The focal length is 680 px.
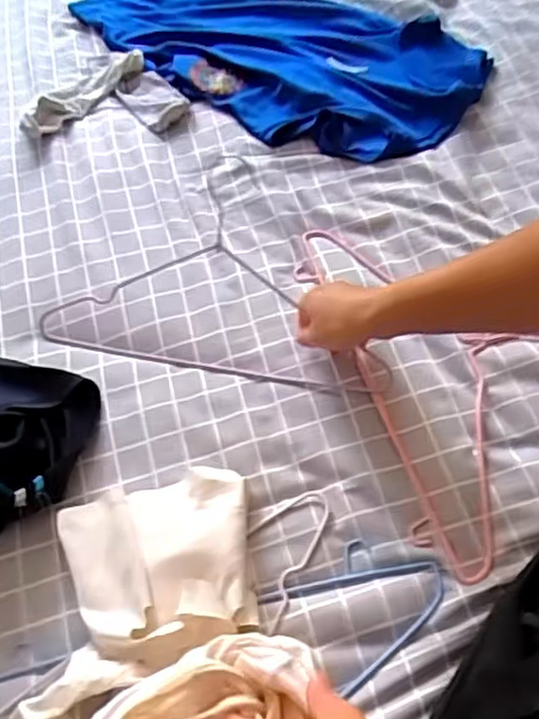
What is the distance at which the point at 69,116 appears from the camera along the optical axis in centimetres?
95.4

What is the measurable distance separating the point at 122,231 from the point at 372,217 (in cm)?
30.1

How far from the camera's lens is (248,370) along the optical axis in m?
0.725

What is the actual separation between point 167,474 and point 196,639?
165 mm

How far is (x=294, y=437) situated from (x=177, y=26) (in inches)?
28.36

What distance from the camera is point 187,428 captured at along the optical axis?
689 millimetres

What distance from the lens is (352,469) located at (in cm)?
65.3

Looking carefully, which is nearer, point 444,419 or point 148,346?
point 444,419

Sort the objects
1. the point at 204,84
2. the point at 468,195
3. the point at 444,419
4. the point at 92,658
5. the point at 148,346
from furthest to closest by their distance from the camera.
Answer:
the point at 204,84, the point at 468,195, the point at 148,346, the point at 444,419, the point at 92,658

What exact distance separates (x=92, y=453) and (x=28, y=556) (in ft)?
0.372

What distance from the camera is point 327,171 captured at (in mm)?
865

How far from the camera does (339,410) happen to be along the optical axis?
0.687 metres

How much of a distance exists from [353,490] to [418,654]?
0.155m

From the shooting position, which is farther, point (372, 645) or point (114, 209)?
point (114, 209)

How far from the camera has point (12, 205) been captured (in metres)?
0.872

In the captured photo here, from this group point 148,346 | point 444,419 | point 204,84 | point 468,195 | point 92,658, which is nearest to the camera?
point 92,658

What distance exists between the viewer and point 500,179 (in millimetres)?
839

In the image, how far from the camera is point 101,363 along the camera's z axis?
742 mm

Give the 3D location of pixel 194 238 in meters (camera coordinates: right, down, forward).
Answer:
(-0.089, -0.142, 0.827)

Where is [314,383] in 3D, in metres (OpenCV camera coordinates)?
(0.048, 0.027, 0.707)

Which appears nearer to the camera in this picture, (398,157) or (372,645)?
(372,645)

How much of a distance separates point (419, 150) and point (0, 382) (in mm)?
578

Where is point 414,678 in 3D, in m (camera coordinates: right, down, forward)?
(0.122, 0.269, 0.551)
